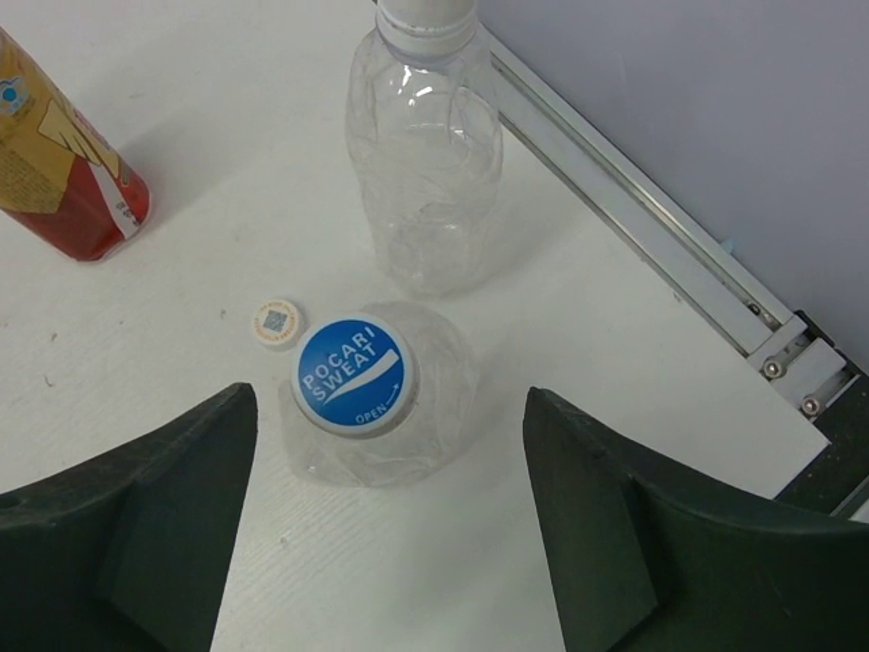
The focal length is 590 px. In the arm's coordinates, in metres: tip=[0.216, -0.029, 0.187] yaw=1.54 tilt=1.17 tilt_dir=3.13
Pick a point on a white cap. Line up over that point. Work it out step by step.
White cap: at (427, 27)
Going straight down, the gripper lands at: (409, 456)
Gap right in the image ≈ 0.012 m
Gap up in the image ≈ 0.108 m
Image right, in the arm's axes = (cos(yaw), sin(yaw)) = (cos(1.54), sin(1.54)) = (0.031, 1.000)
Image up, in the arm's axes = (-sin(yaw), cos(yaw)) = (-1.000, 0.031)
Move = gap right × image right + gap up × image up = 0.012 × (0.031, 1.000) + 0.108 × (-1.000, 0.031) = (-0.108, 0.015) m
New position = tip + move = (0.216, -0.029) + (-0.108, 0.015) = (0.108, -0.014) m
Length of the move = √((-0.108)² + 0.015²) = 0.109 m
Lined up before the move (within 0.02 m)? 0.109 ≥ 0.02, so no
